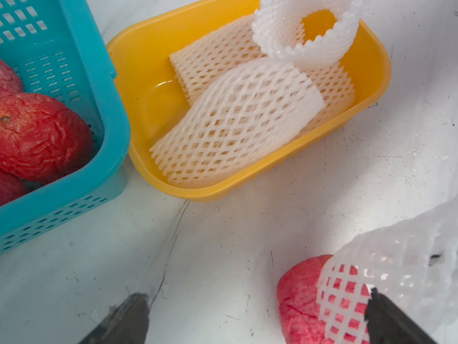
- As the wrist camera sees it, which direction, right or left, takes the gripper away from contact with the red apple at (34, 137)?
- right
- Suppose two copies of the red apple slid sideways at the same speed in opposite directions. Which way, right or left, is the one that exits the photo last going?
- right
